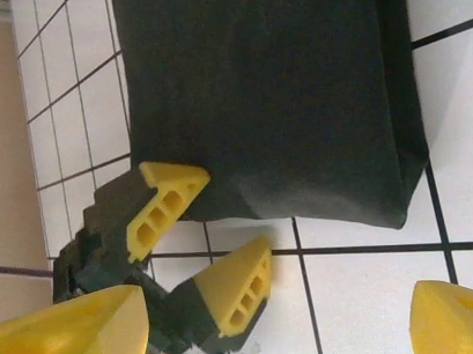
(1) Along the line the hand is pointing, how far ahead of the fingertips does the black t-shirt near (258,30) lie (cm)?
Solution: 18.2
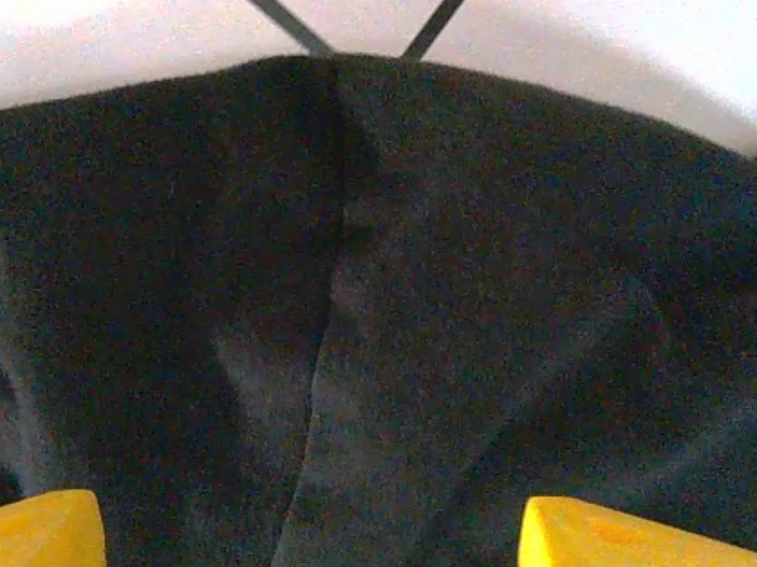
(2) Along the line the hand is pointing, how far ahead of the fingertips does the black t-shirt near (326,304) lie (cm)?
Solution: 6.4
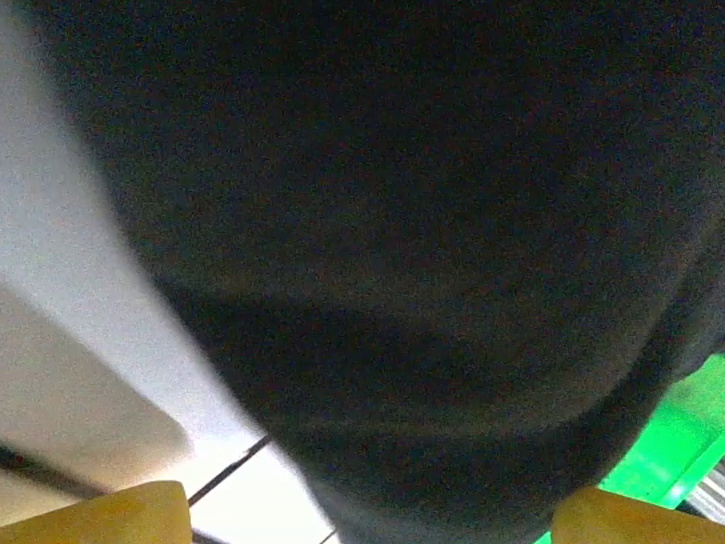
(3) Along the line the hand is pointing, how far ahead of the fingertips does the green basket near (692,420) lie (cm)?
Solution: 24.1
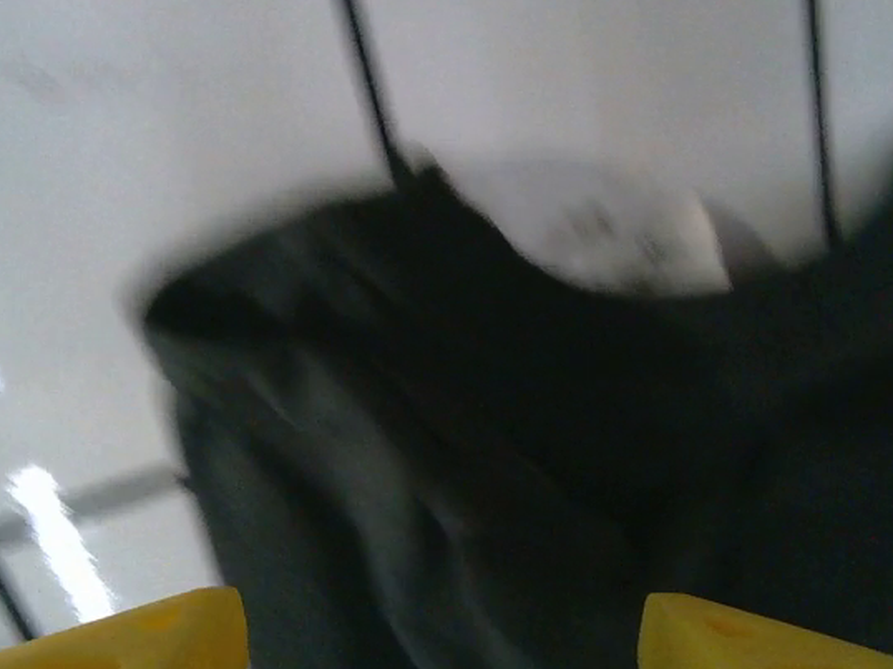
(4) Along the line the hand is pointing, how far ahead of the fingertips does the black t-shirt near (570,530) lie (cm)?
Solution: 4.3
